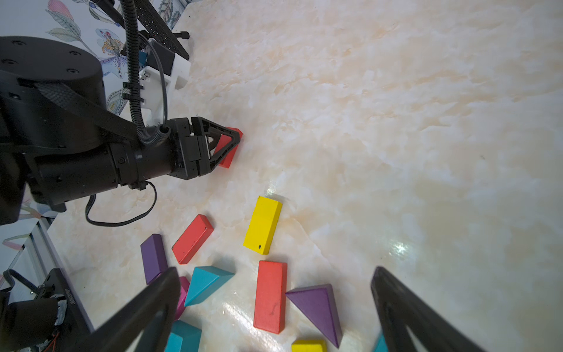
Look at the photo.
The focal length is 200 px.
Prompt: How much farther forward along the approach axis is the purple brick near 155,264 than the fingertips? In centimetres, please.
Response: Approx. 13.6 cm.

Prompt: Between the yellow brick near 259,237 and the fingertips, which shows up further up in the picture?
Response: The yellow brick near 259,237.

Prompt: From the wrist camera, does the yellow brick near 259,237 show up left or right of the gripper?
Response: Left.

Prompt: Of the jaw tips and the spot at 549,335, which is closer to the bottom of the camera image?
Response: The spot at 549,335.

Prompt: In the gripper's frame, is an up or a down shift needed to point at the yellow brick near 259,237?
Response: Down.

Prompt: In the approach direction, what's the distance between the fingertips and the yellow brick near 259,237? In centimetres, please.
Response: Approx. 11.5 cm.

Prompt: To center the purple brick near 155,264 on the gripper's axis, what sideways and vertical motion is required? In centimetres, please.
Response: Left by 17.7 cm, then down by 15.9 cm.

